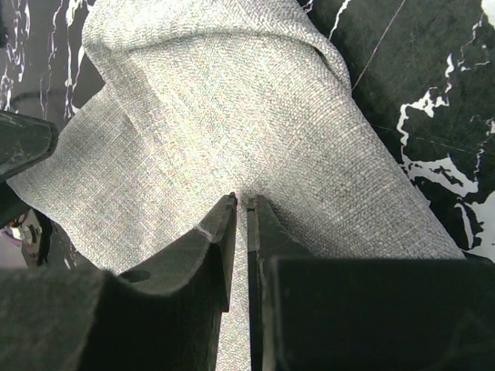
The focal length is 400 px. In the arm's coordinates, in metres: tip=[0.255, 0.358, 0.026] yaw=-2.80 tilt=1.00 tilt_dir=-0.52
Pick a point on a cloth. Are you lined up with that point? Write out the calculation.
Cloth: at (223, 115)
Spot straight below the gripper: (247, 201)
Gap right in the image ≈ -0.009 m
Gap up in the image ≈ 0.032 m
Image right, in the arm's axes = (cos(yaw), sin(yaw)) = (cos(-2.80), sin(-2.80)) = (-0.942, -0.335)
Image up, in the arm's axes = (-sin(yaw), cos(yaw)) = (0.335, -0.942)
Move = gap right × image right + gap up × image up = -0.009 × (-0.942, -0.335) + 0.032 × (0.335, -0.942) = (0.019, -0.027) m
Goal = tip + move = (0.255, 0.358) + (0.019, -0.027) = (0.274, 0.331) m
Length of the move = √(0.019² + (-0.027)²) = 0.033 m
Lined up (within 0.02 m)? 0.033 ≥ 0.02, so no
